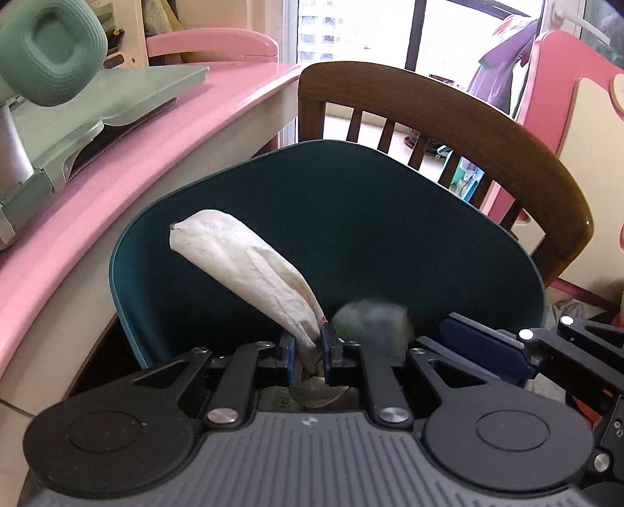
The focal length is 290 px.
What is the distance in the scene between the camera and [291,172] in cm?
23.2

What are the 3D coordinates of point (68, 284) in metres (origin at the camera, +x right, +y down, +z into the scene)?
(-0.170, 0.014, 0.156)

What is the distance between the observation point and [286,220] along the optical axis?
0.260 metres

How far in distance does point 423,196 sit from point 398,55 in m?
2.078

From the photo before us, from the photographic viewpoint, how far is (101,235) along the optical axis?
17.6 cm

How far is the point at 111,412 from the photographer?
53 millimetres

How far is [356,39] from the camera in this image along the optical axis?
1.640 m

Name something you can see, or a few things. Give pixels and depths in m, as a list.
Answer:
- brown wooden chair [468,129]: 0.286 m
- pink desk [129,176]: 0.194 m
- dark teal bin [343,218]: 0.273 m
- green tilted reading stand [98,105]: 0.203 m
- crumpled white tissue [250,269]: 0.131 m

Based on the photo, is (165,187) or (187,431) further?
(165,187)

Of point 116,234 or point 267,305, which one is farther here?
point 116,234

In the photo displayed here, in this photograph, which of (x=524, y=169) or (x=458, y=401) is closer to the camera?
(x=458, y=401)

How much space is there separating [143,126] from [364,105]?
288mm

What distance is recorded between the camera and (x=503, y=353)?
122 mm

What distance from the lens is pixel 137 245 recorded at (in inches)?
6.10

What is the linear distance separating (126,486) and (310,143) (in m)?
0.239

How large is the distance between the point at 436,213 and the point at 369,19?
2.089 meters

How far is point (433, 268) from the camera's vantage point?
239 mm

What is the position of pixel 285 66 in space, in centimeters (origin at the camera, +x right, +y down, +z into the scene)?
(-3.9, -32.6, 40.2)
